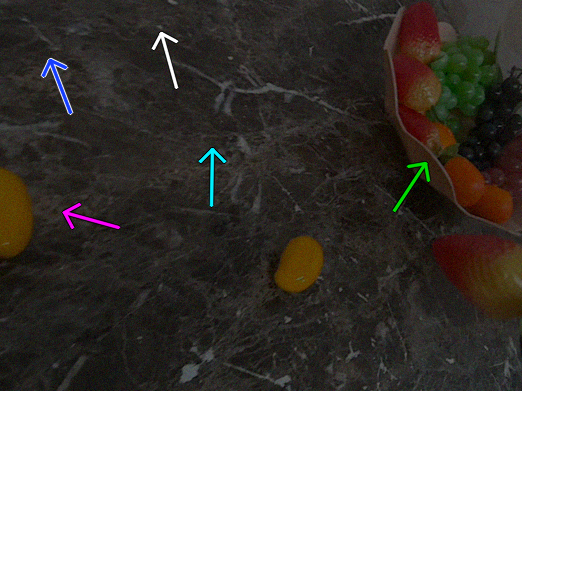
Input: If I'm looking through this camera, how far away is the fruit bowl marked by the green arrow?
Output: Looks like 13.3 in.
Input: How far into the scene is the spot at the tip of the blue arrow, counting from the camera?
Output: 10.7 in from the camera.
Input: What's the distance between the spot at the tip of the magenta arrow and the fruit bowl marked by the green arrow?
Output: About 10.2 in, straight-line.
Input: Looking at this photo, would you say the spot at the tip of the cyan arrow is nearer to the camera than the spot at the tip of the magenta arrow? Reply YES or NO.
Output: NO
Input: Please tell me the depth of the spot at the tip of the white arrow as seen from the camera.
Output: About 12.7 in from the camera.
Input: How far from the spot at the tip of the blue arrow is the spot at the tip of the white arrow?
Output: They're about 3.2 in apart.
